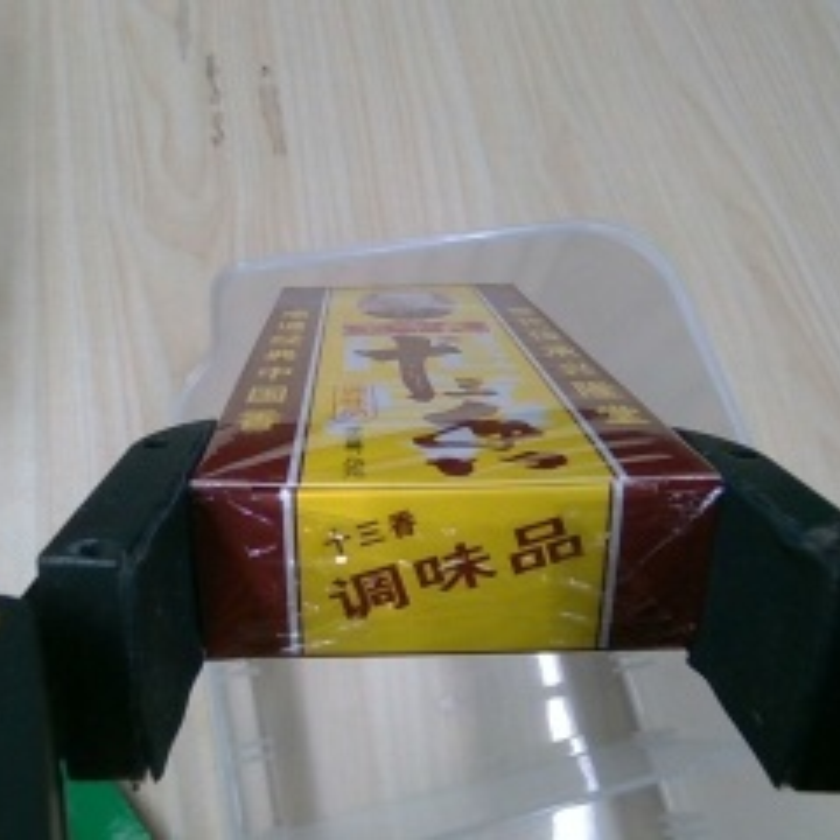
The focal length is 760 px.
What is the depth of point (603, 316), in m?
0.244
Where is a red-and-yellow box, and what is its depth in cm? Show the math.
Pixel: (453, 502)
Edge pixels: (197, 473), (704, 464)
Size in pixels = sqrt((704 - 197)^2 + (473 - 464)^2) = 507 px
Real size: about 5.6 cm
Depth = focal length * real size / size in pixels = 760 * 5.6 / 507 = 8.4 cm
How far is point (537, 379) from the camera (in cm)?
12.5
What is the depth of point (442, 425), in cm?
9.6
